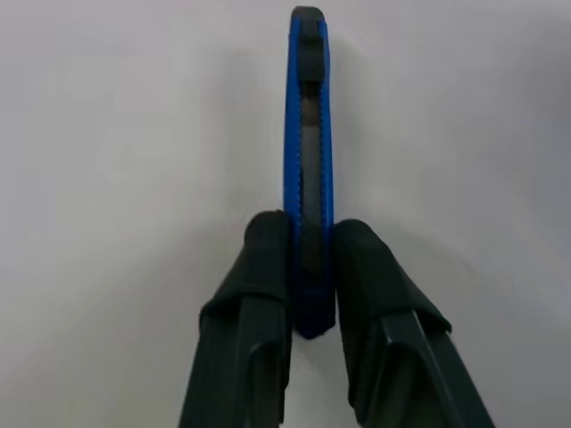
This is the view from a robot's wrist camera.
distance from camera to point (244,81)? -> About 144 millimeters.
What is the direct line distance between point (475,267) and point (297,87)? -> About 81 millimeters.
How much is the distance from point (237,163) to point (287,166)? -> About 29 millimeters.
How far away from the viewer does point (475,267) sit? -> About 112 millimeters.
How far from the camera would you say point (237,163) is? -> About 123 millimeters.
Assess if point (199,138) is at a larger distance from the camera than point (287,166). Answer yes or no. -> Yes.
